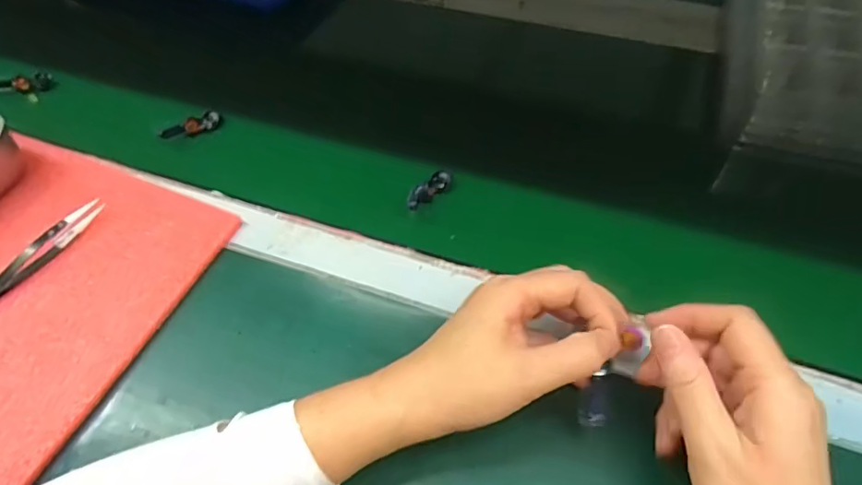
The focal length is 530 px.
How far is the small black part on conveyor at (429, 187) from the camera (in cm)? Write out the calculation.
Edges: (407, 205), (451, 175)
Actual size: about 4.1 cm
Size in pixels = sqrt((451 - 407)^2 + (205 - 175)^2) = 53 px
Depth = focal length * actual size / size in pixels = 530 * 4.1 / 53 = 41.0 cm
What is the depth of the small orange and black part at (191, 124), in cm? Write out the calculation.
Edges: (159, 137), (222, 116)
Actual size: about 5.7 cm
Size in pixels = sqrt((222 - 159)^2 + (137 - 116)^2) = 66 px
Depth = focal length * actual size / size in pixels = 530 * 5.7 / 66 = 45.8 cm
